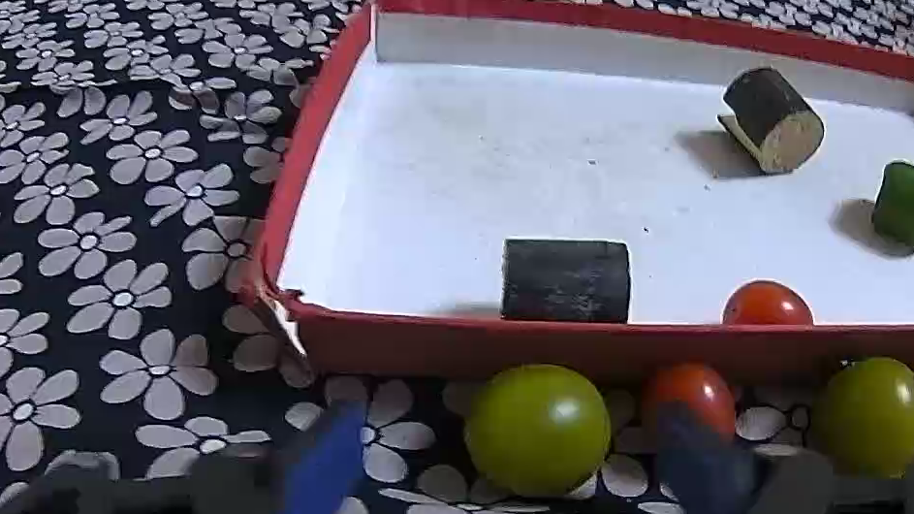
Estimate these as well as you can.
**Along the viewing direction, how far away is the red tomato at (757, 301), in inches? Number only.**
8.0

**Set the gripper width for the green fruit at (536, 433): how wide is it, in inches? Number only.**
1.3

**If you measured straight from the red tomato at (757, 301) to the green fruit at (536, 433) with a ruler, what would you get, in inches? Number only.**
3.3

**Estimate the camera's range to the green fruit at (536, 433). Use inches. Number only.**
6.3

